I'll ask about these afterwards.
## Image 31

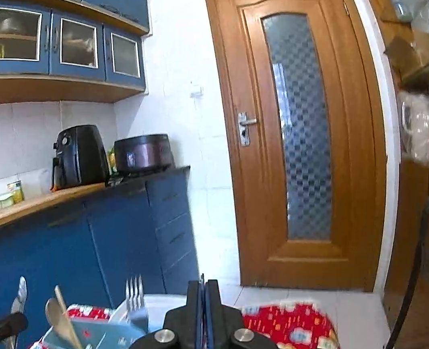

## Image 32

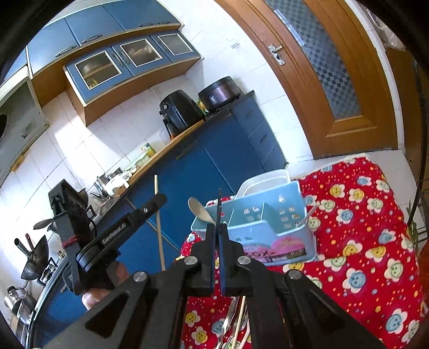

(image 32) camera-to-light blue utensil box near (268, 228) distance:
0.21 meters
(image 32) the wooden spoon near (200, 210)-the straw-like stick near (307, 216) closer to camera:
the straw-like stick
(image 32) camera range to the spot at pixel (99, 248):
0.12 meters
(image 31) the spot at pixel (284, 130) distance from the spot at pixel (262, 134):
0.12 meters
